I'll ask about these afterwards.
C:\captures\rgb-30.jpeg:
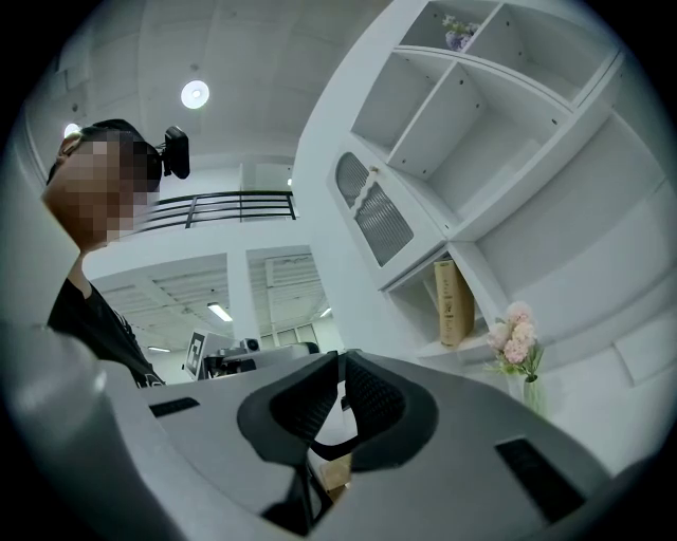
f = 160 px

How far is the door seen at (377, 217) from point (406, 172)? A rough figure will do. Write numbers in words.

Twenty-one centimetres.

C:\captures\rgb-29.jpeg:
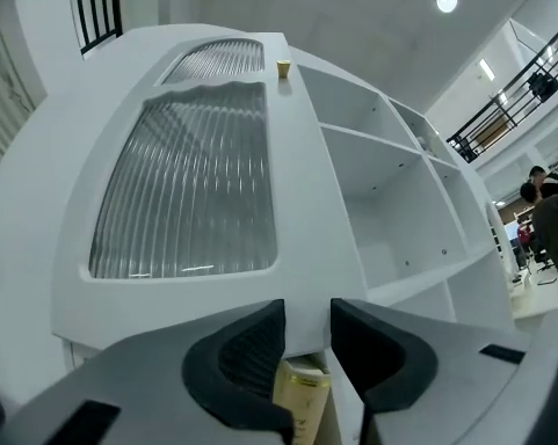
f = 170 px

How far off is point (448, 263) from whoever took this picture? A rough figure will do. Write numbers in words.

Thirty-two centimetres.

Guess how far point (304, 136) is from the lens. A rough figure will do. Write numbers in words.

Fifteen centimetres.

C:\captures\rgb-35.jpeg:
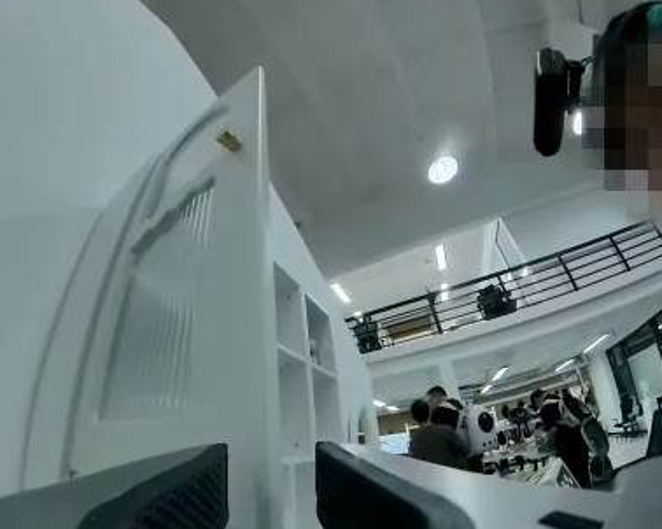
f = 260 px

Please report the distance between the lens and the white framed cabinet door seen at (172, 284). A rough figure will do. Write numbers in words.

Twenty-two centimetres.

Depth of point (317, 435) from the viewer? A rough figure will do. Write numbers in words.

Ninety-seven centimetres.

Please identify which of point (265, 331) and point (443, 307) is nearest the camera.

Point (265, 331).

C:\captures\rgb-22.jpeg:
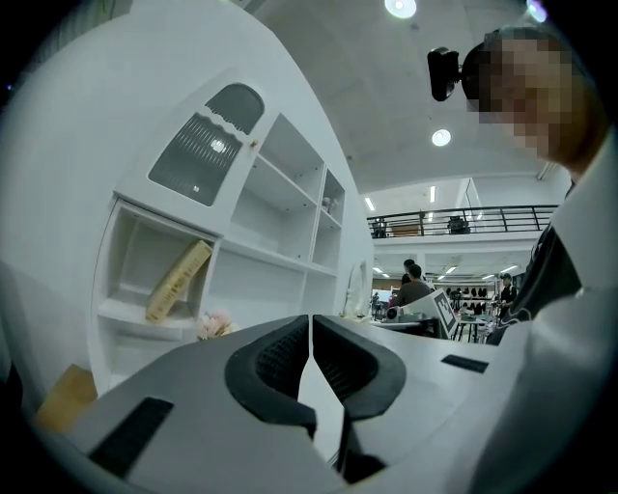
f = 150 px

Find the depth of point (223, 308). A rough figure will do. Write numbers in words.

Fifty-nine centimetres.

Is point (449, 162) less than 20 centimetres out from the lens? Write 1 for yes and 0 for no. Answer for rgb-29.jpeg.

0

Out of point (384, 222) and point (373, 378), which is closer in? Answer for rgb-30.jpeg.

Point (373, 378).

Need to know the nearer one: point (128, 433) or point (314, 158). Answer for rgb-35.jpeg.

Point (128, 433).

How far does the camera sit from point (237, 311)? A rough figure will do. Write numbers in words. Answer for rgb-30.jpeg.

One hundred thirty-seven centimetres.

